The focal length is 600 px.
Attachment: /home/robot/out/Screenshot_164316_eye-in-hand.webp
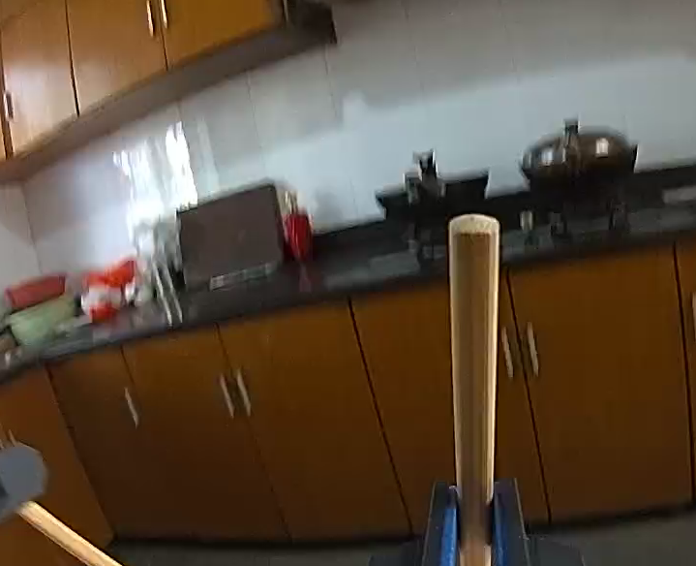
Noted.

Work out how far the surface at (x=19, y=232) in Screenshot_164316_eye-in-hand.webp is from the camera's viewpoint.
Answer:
Approximately 2.45 metres
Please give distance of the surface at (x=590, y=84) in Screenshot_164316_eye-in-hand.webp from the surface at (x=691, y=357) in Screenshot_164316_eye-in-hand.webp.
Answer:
Approximately 0.91 metres
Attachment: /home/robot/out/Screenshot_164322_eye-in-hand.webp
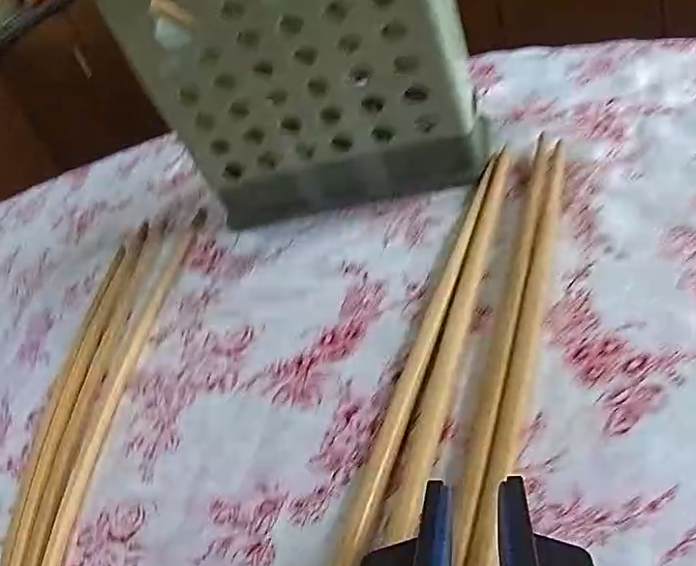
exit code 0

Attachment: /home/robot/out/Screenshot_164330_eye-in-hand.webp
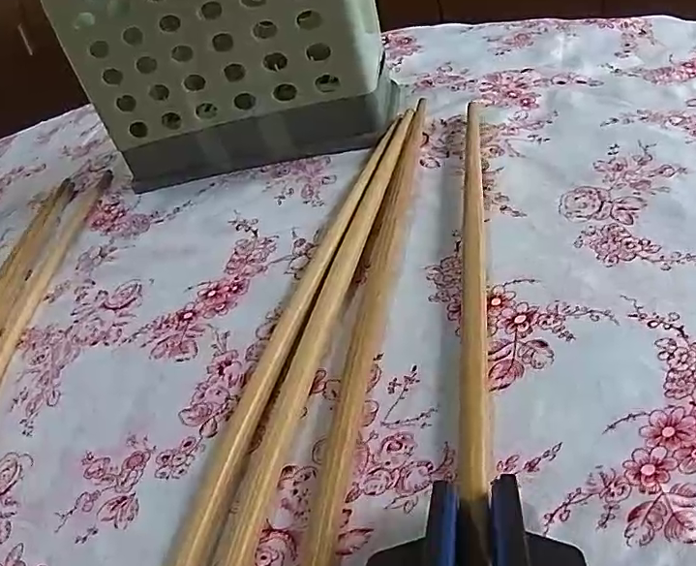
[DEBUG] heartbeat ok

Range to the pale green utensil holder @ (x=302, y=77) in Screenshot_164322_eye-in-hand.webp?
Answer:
Approximately 0.23 metres
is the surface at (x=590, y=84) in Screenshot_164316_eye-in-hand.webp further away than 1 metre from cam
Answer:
Yes
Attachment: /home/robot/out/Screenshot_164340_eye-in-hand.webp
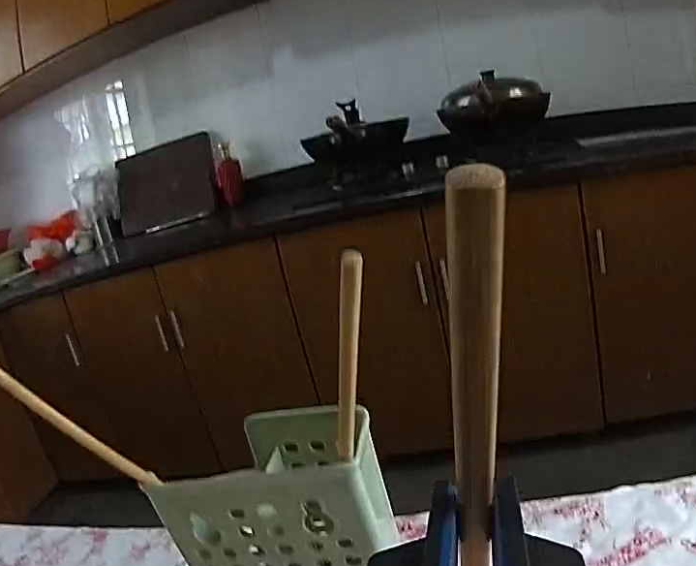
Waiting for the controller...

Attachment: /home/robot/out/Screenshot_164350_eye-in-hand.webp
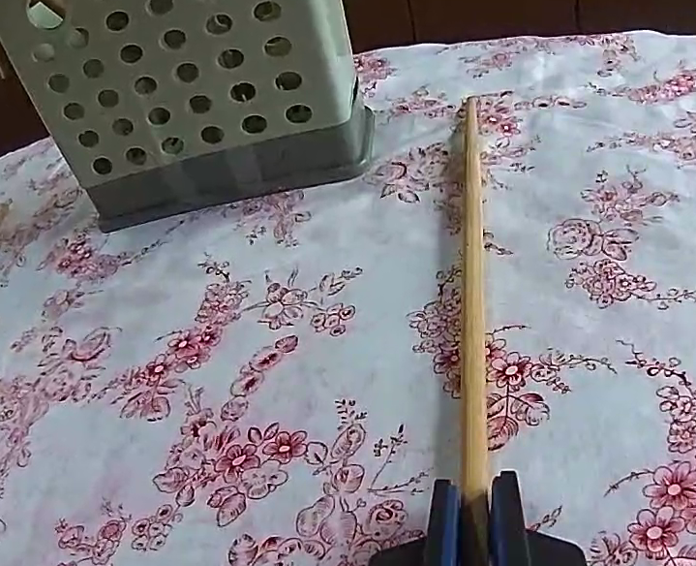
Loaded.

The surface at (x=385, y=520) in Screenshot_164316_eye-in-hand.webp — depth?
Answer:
Approximately 1.53 metres
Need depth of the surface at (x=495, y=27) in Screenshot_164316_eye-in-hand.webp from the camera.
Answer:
Approximately 1.70 metres
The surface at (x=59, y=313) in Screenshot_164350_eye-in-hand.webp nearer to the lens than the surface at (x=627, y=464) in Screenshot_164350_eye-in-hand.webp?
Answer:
No
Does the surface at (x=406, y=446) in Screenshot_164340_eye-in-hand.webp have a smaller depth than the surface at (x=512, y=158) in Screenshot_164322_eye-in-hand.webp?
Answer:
No
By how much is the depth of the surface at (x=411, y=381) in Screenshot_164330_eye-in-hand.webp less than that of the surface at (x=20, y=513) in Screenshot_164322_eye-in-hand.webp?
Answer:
0.05 metres
